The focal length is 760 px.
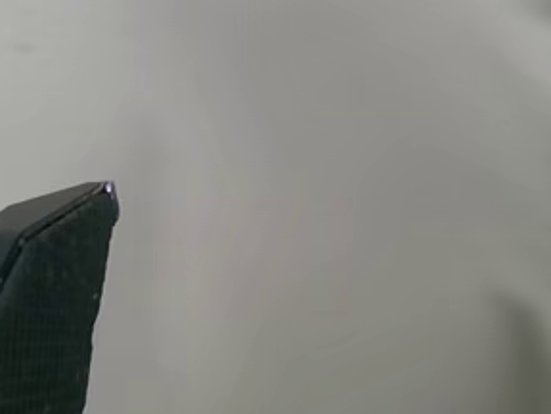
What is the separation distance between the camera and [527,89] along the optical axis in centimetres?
13.8

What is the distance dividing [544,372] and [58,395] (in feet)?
0.23

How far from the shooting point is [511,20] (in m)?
0.15

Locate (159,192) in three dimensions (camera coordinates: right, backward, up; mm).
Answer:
(-20, -132, 3)

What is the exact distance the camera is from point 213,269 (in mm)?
122

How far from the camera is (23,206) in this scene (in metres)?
0.09

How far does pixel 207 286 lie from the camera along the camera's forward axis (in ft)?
0.40

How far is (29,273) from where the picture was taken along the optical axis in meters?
0.07

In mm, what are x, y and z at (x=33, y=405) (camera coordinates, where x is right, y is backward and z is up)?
(-23, -74, -19)

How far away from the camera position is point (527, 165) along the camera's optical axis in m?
0.13

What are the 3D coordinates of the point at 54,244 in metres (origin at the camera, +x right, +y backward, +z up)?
(-0.024, -0.082, -0.004)

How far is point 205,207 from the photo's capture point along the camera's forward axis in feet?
0.42

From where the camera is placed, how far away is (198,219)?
5.04 inches
